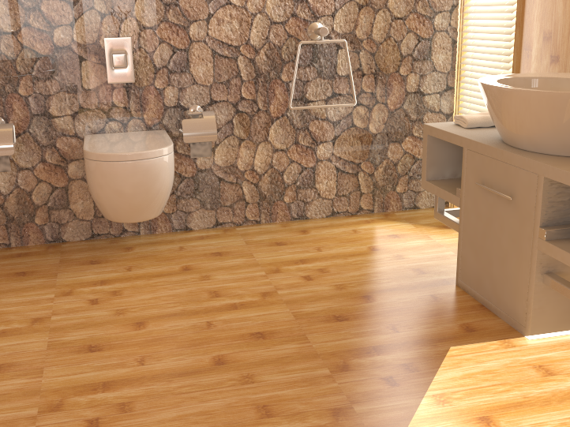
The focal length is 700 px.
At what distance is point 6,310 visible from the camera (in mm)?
2526

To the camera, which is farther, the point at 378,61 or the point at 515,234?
the point at 378,61

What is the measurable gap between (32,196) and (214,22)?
45.2 inches

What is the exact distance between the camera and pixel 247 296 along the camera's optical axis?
8.61 feet

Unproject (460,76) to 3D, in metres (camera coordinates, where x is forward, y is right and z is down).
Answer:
(3.51, 0.87, -0.68)

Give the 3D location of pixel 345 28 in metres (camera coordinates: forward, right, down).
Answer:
(3.32, 0.28, -0.87)

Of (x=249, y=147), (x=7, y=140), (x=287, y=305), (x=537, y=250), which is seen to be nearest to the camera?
(x=537, y=250)

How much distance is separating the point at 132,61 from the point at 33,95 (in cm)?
46

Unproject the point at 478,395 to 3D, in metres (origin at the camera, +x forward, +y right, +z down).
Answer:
(1.94, 0.53, 0.50)

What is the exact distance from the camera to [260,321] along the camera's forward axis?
2.41 m

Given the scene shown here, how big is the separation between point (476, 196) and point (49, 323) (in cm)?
156

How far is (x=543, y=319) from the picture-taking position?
2.25m

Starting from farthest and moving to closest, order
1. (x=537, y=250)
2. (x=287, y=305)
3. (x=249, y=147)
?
(x=249, y=147) > (x=287, y=305) > (x=537, y=250)

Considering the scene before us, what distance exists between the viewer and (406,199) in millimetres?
3641

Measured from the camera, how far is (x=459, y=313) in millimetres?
2456

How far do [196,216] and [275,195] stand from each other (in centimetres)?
40

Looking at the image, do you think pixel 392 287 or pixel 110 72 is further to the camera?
pixel 110 72

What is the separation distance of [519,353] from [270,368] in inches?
29.9

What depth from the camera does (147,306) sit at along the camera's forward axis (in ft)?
8.35

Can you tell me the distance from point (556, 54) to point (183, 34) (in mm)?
1564

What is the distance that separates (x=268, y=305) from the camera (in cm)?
255

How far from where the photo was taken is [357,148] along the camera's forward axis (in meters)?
3.50
